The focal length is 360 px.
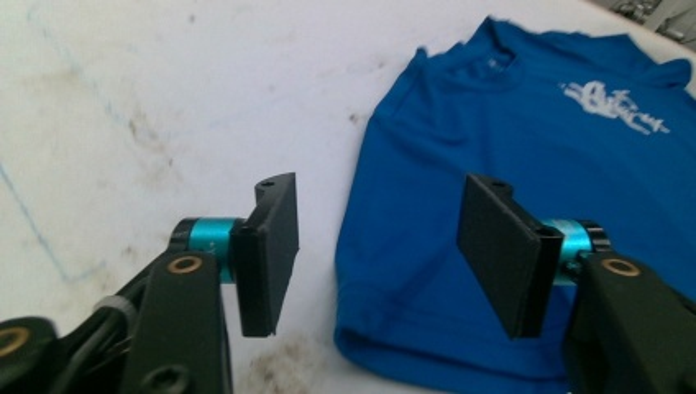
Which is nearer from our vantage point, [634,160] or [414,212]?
[414,212]

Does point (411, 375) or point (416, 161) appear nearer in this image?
point (411, 375)

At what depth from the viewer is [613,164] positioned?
264 mm

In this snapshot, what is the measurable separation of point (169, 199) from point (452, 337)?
14.5cm

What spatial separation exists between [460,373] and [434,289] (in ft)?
0.12

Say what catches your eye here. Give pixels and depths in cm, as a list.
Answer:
- shirt (532, 164): 24.1 cm

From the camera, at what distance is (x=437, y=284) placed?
0.558ft

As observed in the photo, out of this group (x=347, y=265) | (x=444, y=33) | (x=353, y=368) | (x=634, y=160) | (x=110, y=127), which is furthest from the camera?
(x=444, y=33)

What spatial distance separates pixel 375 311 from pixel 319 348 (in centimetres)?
2.9

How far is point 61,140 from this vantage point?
0.18m

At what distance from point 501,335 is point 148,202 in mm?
174

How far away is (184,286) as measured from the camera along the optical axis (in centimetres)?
6.4

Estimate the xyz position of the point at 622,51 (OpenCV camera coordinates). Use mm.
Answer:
(316, -168, 407)

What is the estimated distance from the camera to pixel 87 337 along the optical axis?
0.200ft

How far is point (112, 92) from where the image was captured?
0.21m

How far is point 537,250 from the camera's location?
2.89 inches

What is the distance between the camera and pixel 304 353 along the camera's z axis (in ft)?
0.46

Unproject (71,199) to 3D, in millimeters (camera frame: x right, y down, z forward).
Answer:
(-125, 1, 159)
